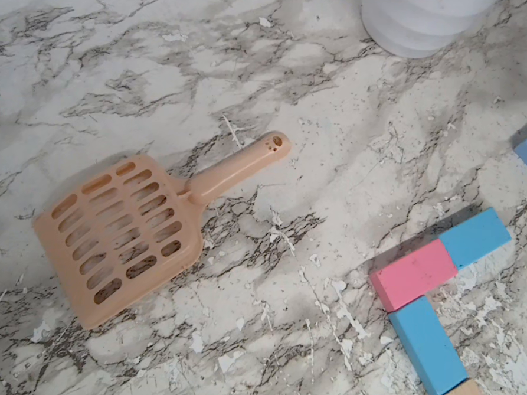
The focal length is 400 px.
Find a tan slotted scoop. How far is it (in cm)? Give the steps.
Location: (123, 231)
Edges: (57, 274), (283, 134)
Size in pixels = sqrt((283 - 57)^2 + (274 - 134)^2) = 266 px
Real size: about 19.0 cm
Depth = focal length * real size / size in pixels = 400 * 19.0 / 266 = 28.6 cm
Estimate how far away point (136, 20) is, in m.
0.356
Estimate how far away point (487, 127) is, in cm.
37.0
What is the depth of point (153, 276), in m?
0.263
